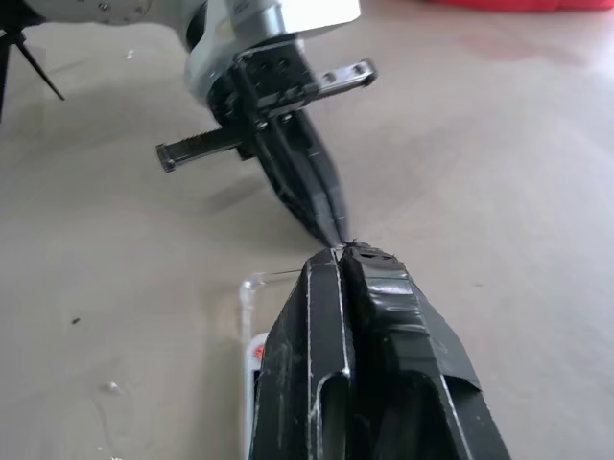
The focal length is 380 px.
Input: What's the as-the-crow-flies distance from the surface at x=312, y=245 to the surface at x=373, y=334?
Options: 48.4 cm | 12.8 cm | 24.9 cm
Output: 12.8 cm
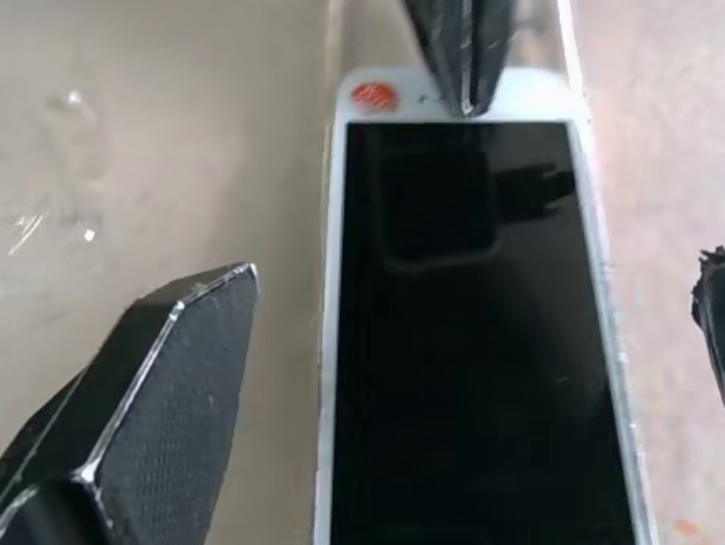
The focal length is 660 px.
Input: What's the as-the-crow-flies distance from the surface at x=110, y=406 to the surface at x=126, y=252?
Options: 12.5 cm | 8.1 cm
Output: 8.1 cm
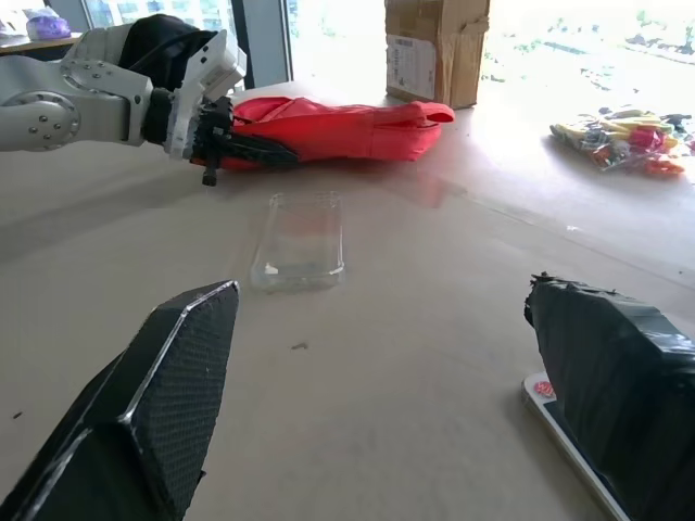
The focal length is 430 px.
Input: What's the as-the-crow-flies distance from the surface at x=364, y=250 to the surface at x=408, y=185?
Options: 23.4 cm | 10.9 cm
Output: 10.9 cm
